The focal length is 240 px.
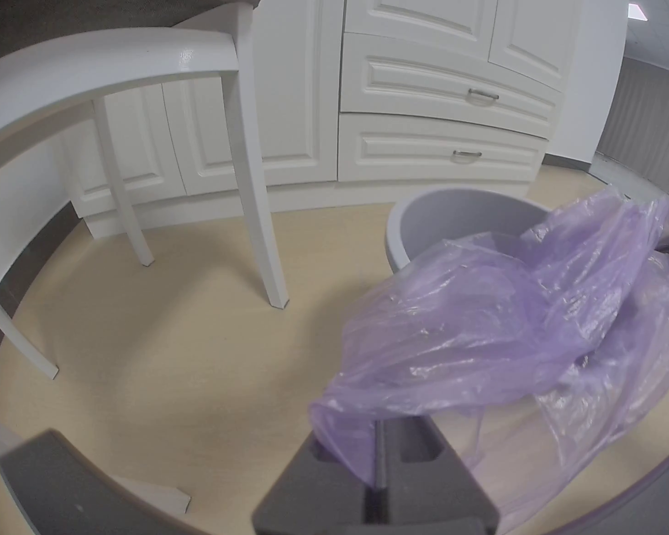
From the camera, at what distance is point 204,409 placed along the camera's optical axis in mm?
280

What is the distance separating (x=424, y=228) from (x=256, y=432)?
31.4 cm

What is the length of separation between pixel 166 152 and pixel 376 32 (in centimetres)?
55.3

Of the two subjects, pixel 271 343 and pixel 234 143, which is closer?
pixel 234 143

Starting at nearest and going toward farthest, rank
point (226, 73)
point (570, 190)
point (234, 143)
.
point (226, 73)
point (234, 143)
point (570, 190)

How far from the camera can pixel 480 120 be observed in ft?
1.694

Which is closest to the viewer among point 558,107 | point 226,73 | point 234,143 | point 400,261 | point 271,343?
point 400,261

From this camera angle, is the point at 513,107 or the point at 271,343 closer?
the point at 271,343

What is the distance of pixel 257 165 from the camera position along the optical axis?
25.5cm

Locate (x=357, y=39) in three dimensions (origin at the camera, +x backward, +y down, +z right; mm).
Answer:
(-372, -484, 30)

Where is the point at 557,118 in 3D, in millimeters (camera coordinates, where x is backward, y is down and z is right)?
(-507, -530, 780)

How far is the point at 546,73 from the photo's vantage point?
40.5 cm

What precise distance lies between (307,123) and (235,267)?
0.360m

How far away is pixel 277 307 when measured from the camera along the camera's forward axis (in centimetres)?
40.5

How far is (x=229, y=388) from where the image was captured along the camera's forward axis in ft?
0.998

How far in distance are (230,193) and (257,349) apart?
42.3 cm

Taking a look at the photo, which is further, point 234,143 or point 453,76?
point 453,76

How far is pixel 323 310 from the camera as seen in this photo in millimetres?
402

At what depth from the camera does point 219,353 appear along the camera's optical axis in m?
0.344

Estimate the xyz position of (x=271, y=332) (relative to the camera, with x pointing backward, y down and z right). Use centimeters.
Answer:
(-37.2, 10.2, -10.1)

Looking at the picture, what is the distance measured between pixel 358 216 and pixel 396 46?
1.433 feet

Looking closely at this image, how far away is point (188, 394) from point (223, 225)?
43.5 cm

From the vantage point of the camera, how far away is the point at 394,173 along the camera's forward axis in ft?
2.021
